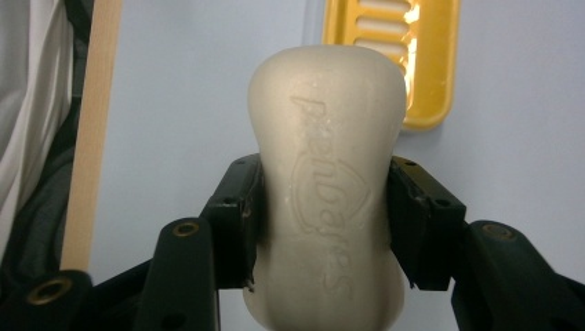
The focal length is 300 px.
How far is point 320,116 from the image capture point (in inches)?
2.85

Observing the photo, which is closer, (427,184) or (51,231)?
(427,184)

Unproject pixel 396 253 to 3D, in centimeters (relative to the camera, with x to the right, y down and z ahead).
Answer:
(2.7, 2.3, 7.7)

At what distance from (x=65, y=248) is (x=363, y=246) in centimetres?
24.9

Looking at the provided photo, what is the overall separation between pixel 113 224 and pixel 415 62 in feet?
0.857

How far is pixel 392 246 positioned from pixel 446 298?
0.659ft

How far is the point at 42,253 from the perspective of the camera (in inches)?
9.69

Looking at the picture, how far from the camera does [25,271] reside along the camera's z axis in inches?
9.70

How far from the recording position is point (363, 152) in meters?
0.073

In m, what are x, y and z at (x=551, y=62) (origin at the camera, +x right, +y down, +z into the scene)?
(0.214, -0.085, 0.246)

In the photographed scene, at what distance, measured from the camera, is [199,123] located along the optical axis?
0.761ft

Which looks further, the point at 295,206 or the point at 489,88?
the point at 489,88

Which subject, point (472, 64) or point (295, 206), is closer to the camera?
point (295, 206)

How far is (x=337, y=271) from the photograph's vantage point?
0.071 meters

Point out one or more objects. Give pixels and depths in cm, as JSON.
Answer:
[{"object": "bar", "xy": [327, 186], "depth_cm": 7.2}, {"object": "dish", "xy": [429, 76], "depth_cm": 21.9}]

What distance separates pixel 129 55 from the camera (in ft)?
0.761

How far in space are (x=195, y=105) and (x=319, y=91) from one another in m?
0.181

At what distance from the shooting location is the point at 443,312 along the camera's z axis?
0.769 ft
